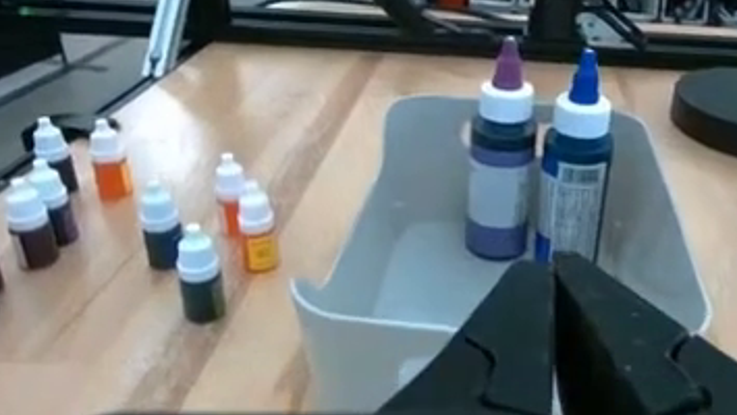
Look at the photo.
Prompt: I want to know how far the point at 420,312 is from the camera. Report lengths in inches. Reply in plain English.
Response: The depth is 13.2 inches.

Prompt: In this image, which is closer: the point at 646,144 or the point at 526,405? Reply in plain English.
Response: Should be the point at 526,405.

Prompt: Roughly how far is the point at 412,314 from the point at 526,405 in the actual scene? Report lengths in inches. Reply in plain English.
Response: It's about 10.8 inches.

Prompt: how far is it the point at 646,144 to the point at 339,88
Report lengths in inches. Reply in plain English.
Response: approx 13.4 inches

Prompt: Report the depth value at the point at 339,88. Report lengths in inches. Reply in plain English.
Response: 24.1 inches, roughly.

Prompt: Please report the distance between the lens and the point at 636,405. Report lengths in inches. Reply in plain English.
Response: Somewhere near 2.4 inches.

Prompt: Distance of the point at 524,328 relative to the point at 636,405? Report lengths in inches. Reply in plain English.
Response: Roughly 0.7 inches in a straight line.

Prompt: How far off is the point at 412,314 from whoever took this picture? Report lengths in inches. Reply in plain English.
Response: Maybe 13.1 inches.

